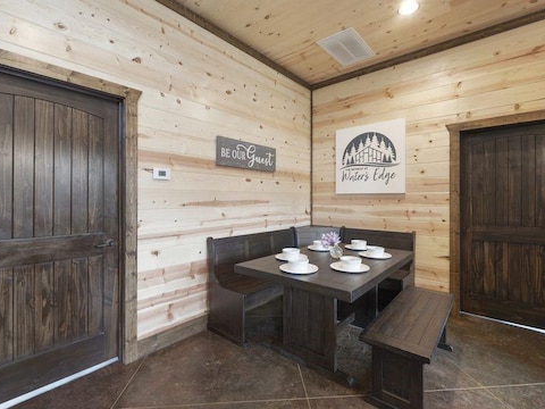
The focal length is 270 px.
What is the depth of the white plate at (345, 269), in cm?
194.0
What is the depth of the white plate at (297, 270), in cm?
191.2
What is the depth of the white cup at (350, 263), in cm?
193.8
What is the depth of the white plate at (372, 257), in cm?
228.7
